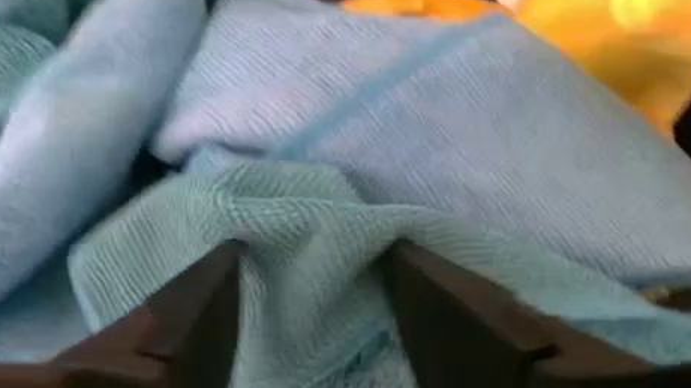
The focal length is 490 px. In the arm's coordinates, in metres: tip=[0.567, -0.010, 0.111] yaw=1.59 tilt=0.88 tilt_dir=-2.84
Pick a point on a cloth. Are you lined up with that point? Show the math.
Cloth: pixel (218, 74)
Spot straight below the gripper: (321, 267)
Offset right in the image ~ -0.036 m
Offset up in the image ~ 0.075 m
Image right, in the arm's axes = (cos(yaw), sin(yaw)) = (cos(1.59), sin(1.59)) = (-0.019, 1.000)
Image up, in the arm's axes = (-sin(yaw), cos(yaw)) = (-1.000, -0.019)
Move = offset right * image right + offset up * image up = -0.036 * (-0.019, 1.000) + 0.075 * (-1.000, -0.019) = (-0.074, -0.037) m
Goal = tip + move = (0.567, -0.010) + (-0.074, -0.037) = (0.493, -0.047) m
Distance to move = sqrt((-0.074)**2 + (-0.037)**2) = 0.083 m
Lined up (within 0.02 m)? 0.083 >= 0.02, so no
